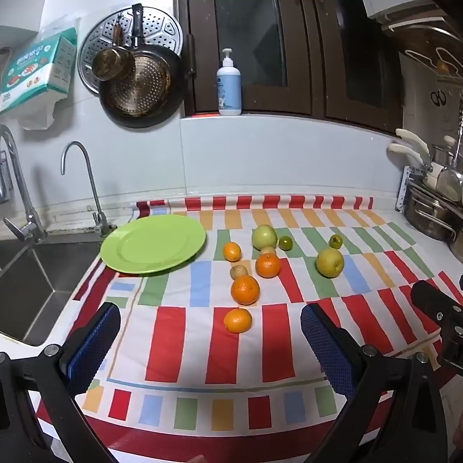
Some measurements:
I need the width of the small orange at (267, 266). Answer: Something like 4.0 centimetres.
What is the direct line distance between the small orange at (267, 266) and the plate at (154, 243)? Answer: About 23.9 centimetres.
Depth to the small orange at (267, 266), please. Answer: 33.7 centimetres.
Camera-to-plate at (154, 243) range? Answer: Somewhere near 45.1 centimetres.
